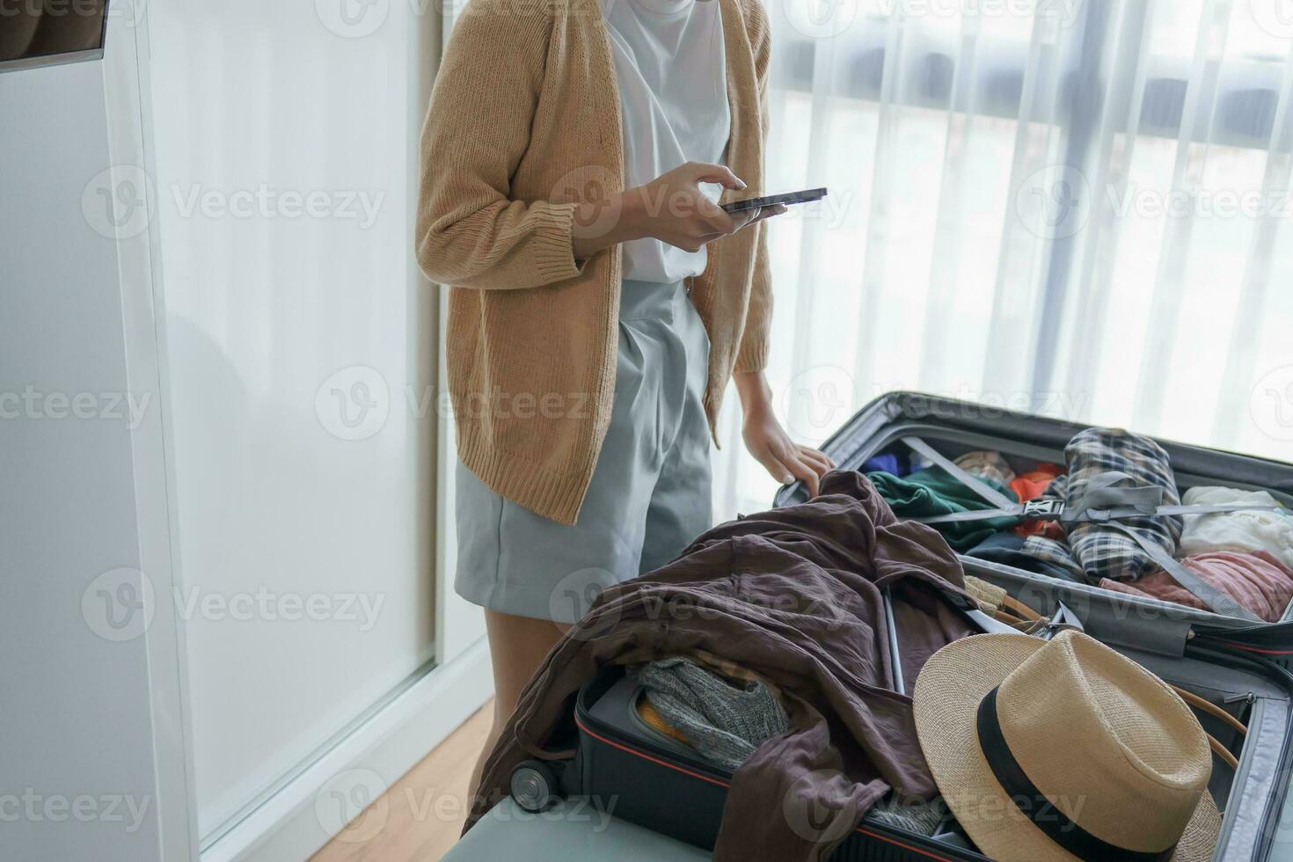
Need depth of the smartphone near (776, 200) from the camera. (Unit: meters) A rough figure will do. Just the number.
1.7
